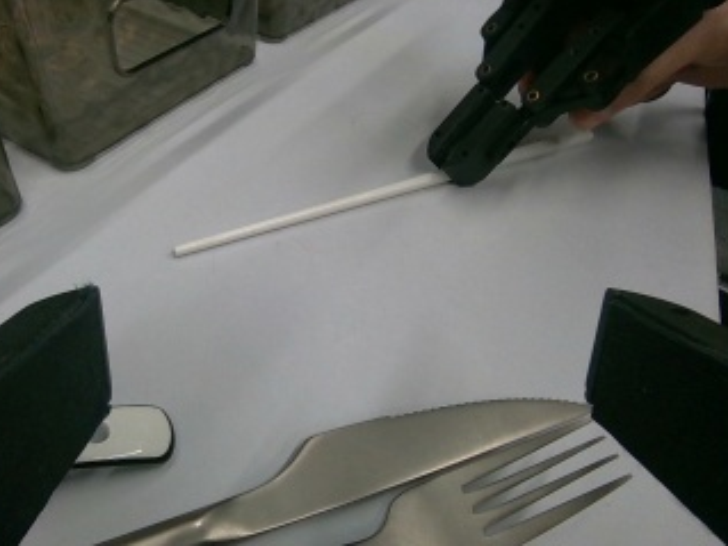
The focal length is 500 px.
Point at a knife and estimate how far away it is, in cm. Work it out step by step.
Position in the image: (361, 460)
Edges: (330, 432), (353, 502)
Size in pixels = √((353 - 330)² + (502 - 432)²) = 74 px
Real size ≈ 2.0 cm
Distance = focal length · real size / size in pixels = 500 · 2.0 / 74 = 13.5 cm
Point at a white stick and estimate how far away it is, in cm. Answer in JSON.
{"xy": [544, 147], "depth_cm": 27.9}
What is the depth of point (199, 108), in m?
0.264
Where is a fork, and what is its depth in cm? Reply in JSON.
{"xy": [453, 510], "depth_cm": 13.6}
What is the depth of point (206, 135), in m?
0.248
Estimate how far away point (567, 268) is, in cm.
21.2
